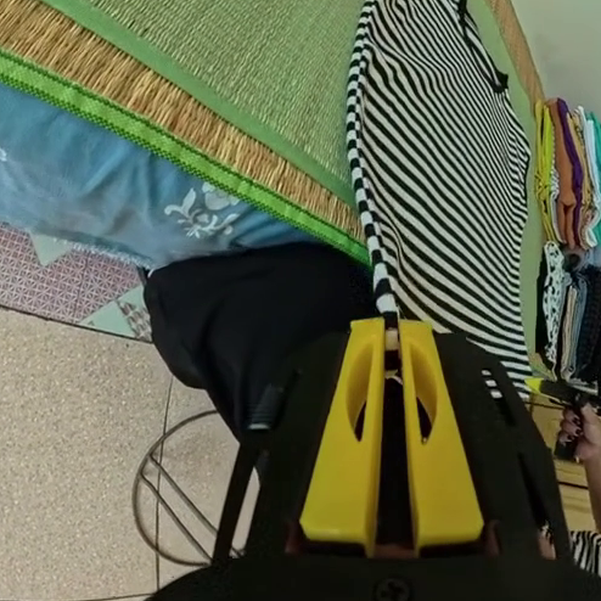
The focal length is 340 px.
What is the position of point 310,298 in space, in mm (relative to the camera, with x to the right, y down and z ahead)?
(10, -2, 342)

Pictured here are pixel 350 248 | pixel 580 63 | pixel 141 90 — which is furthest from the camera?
pixel 580 63

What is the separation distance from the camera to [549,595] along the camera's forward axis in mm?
32

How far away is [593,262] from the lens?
3.734 ft

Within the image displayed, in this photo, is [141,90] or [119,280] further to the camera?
[119,280]

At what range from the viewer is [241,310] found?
0.36 meters

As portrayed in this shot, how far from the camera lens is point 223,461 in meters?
0.99

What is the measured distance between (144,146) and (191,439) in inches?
35.36

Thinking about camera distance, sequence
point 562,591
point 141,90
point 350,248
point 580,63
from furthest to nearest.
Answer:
point 580,63 → point 350,248 → point 141,90 → point 562,591

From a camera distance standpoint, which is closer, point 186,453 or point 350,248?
point 350,248

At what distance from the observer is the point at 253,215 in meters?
0.29

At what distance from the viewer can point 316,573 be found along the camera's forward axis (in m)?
0.05

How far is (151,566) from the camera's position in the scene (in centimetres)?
79.6

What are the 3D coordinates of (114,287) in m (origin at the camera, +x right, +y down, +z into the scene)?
(-0.460, -0.039, 0.799)

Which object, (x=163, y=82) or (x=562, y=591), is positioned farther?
(x=163, y=82)

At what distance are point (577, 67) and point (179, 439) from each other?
1.86 metres

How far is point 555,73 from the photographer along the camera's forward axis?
913 mm

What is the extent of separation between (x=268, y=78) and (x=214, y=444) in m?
0.97

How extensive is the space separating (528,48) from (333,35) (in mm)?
1134

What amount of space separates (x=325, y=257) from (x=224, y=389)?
180 millimetres

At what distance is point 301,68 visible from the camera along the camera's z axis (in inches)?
11.39

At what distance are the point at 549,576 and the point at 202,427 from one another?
3.372 feet

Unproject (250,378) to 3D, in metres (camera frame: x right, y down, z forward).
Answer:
(-0.053, 0.077, 0.344)
